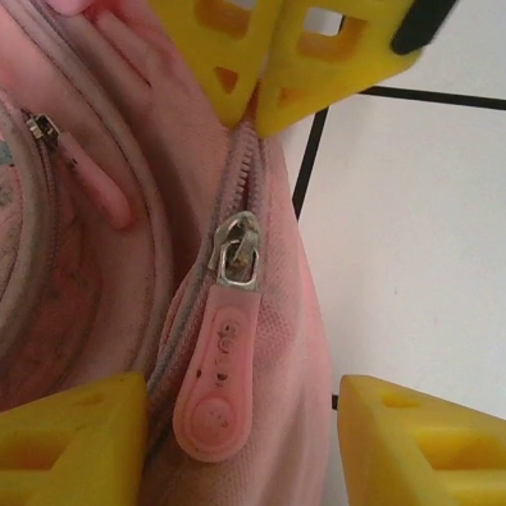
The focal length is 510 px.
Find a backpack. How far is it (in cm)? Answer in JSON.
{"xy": [50, 219], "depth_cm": 12.4}
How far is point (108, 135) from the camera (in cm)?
14.5
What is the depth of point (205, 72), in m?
0.097
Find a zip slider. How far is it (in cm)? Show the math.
Position in the image: (215, 399)
Endpoints: (209, 462), (227, 220)
Size in pixels = √((227 − 209)² + (462 − 220)²) = 243 px
Physical size ≈ 4.1 cm
Distance = focal length × physical size / size in pixels = 510 × 4.1 / 243 = 8.6 cm
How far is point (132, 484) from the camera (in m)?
0.082
